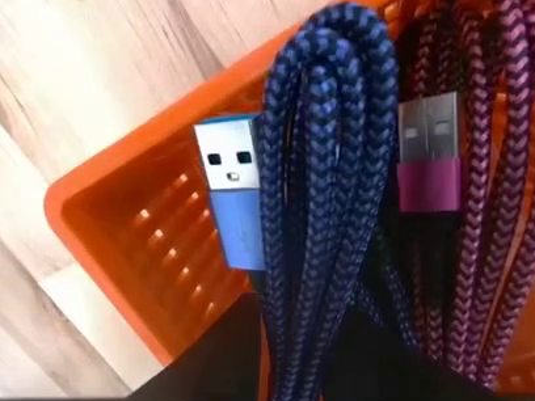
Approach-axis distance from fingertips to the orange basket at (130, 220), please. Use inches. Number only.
0.5

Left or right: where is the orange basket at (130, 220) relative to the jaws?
left

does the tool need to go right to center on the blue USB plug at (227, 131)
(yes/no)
no

